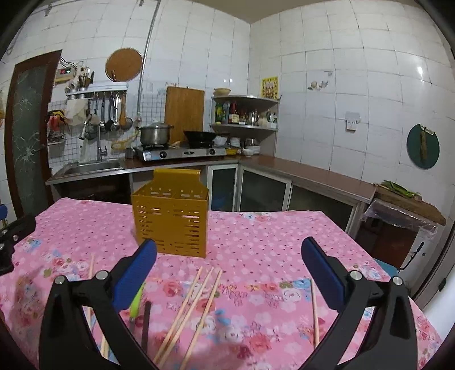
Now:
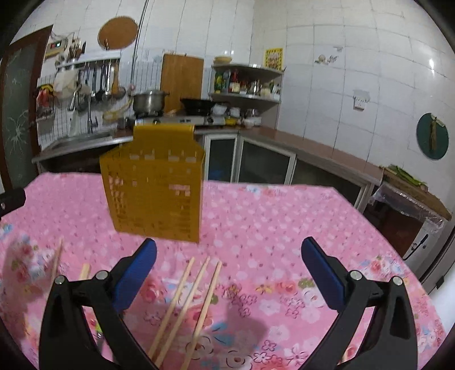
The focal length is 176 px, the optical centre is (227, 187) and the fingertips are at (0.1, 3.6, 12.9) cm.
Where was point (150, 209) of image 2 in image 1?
[169, 232]
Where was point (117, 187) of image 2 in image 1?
[143, 217]
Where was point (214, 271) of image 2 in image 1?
[217, 276]
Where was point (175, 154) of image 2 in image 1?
[186, 193]
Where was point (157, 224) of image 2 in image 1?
[174, 244]
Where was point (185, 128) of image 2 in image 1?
[193, 172]
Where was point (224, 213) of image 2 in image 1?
[224, 236]
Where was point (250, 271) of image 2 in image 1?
[243, 276]
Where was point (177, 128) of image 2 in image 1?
[187, 171]
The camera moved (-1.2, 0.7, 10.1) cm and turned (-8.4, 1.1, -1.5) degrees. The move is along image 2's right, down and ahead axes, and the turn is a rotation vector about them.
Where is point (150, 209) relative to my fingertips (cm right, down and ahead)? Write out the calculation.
Same point in image 1: (169, 232)
Lens distortion: too large to triangulate
Depth by eye ≈ 23.4 cm
Right of the camera ≈ -11.1 cm
Down from the camera ≈ 3.2 cm
From the fingertips = (right, down, depth) − fingertips = (-11.1, 3.2, 23.4) − (0.1, 3.6, 12.9) = (-11.2, -0.4, 10.5) cm
Between the fingers? no
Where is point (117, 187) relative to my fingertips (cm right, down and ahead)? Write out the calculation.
Same point in image 1: (143, 217)
Lens distortion: too large to triangulate
Depth by eye ≈ 21.7 cm
Right of the camera ≈ -15.8 cm
Down from the camera ≈ 0.1 cm
From the fingertips = (right, down, depth) − fingertips = (-15.8, 0.1, 21.7) − (0.1, 3.6, 12.9) = (-15.9, -3.5, 8.8) cm
Between the fingers? no
